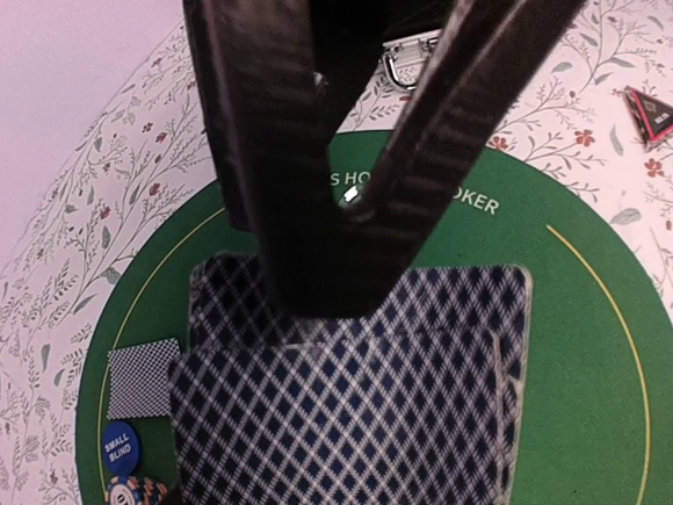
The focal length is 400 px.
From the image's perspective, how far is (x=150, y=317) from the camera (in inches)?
12.19

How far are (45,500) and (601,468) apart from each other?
1.563 ft

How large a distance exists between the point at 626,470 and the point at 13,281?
0.659 meters

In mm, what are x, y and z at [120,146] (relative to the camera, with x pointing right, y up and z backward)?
(-268, 132, -429)

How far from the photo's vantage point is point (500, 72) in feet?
0.154

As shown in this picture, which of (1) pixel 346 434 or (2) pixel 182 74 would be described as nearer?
(1) pixel 346 434

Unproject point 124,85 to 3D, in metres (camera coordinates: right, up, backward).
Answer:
(-0.314, 0.250, -0.495)

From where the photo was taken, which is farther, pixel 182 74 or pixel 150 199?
pixel 182 74

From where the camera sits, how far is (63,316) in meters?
0.348

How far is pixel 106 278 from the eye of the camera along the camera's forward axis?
1.141 feet

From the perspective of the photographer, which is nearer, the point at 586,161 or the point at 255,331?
the point at 255,331

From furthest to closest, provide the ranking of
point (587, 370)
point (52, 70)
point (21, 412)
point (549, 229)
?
point (52, 70)
point (21, 412)
point (549, 229)
point (587, 370)

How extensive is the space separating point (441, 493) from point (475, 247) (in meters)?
0.222

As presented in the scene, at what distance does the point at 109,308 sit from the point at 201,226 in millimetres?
122

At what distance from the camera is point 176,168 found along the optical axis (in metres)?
0.376

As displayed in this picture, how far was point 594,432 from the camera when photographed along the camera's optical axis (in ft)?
0.611

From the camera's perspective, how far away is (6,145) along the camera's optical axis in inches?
14.95

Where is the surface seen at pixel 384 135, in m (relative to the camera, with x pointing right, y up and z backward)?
(0.040, 0.096, -0.312)

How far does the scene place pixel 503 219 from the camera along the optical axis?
257 millimetres

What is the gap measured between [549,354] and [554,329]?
0.65 inches

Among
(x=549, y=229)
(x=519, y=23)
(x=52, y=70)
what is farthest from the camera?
(x=52, y=70)

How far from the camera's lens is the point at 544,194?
0.833 feet

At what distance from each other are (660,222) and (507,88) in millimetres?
273
